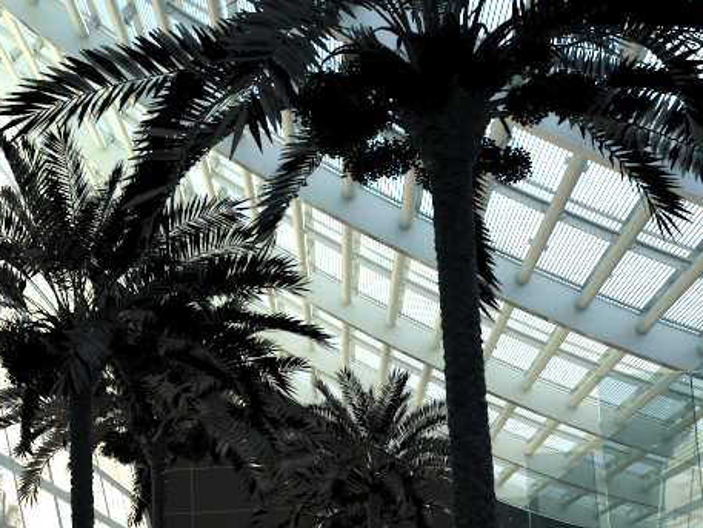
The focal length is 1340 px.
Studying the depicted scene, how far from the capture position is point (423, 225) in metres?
20.1

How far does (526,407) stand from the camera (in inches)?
1005

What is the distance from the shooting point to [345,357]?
30.6m

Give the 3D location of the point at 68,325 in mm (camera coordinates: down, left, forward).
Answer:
(609, 2755, 13106)

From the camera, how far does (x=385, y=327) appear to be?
25946 mm

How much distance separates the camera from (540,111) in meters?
7.71

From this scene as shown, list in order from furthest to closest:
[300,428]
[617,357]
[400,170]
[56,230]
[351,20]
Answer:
[617,357] > [300,428] > [351,20] > [56,230] > [400,170]

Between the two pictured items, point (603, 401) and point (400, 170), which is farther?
point (400, 170)

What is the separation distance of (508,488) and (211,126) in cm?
2990

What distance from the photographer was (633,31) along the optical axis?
274 inches

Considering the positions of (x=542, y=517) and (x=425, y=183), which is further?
(x=542, y=517)

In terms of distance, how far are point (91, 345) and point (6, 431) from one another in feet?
33.0

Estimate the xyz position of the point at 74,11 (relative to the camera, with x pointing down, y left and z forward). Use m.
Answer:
(-3.66, 4.05, 20.13)

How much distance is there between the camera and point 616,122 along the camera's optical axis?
9.34m

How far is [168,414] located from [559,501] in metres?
9.32

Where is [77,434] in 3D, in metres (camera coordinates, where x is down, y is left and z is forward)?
(1.70, 2.72, 13.29)

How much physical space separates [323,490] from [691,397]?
17.7 meters

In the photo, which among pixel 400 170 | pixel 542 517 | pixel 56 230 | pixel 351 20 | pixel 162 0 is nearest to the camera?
pixel 400 170

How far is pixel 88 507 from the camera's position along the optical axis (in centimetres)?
1311

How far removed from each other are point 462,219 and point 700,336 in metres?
12.8

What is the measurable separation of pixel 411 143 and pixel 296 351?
23505 mm

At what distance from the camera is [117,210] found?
531 inches

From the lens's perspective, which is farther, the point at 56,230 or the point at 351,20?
the point at 351,20
